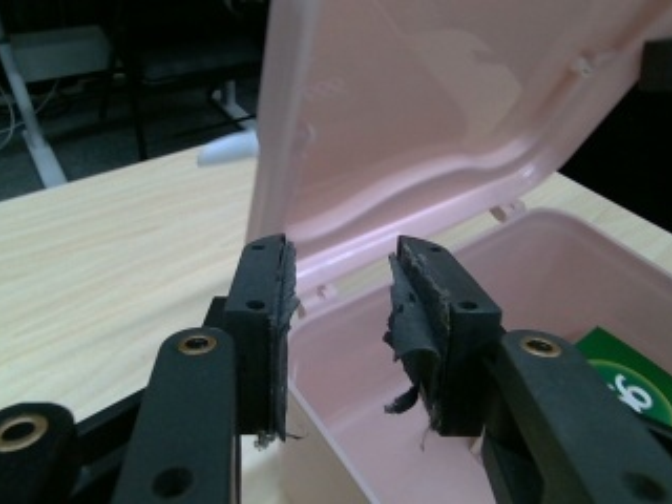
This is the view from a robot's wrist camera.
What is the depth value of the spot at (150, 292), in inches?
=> I'd estimate 14.4 in.
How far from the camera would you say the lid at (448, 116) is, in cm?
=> Around 21.4 cm.
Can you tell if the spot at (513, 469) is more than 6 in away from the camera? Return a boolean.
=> False
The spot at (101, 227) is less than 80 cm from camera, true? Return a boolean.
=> True
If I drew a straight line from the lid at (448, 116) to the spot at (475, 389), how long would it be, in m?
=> Roughly 0.163 m.
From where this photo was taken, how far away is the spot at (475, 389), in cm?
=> 7.9 cm.
